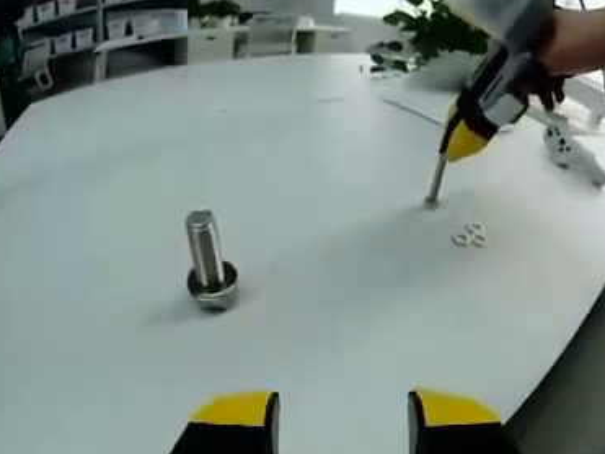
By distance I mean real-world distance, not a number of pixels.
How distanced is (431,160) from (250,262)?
310 millimetres

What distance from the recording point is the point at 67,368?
180 millimetres

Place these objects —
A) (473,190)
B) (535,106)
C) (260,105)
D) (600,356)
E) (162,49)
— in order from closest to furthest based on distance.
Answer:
1. (600,356)
2. (473,190)
3. (260,105)
4. (535,106)
5. (162,49)

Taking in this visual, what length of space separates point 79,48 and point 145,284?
561.3cm

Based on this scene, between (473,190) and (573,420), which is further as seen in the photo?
(473,190)

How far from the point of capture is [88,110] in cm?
64.0

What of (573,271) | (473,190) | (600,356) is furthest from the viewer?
(473,190)

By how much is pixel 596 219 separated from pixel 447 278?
12.51 inches

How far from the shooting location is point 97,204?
1.107ft

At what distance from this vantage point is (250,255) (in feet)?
0.92

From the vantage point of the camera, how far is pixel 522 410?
165 millimetres

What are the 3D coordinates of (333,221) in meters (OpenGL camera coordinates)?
(0.029, 0.005, -0.323)

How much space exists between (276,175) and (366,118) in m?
0.27

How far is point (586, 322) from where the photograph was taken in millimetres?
218

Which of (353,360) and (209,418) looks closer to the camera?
(209,418)

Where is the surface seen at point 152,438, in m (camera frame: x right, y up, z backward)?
(-0.087, -0.115, -0.153)

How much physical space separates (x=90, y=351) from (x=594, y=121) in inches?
64.03

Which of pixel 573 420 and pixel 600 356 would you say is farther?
pixel 600 356

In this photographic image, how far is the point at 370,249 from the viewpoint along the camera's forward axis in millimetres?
291

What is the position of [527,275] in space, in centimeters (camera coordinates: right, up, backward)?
(20.6, -4.3, -26.8)

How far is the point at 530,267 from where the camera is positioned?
277 millimetres

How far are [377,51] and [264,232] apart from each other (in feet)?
2.50

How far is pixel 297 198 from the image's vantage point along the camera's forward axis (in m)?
0.35
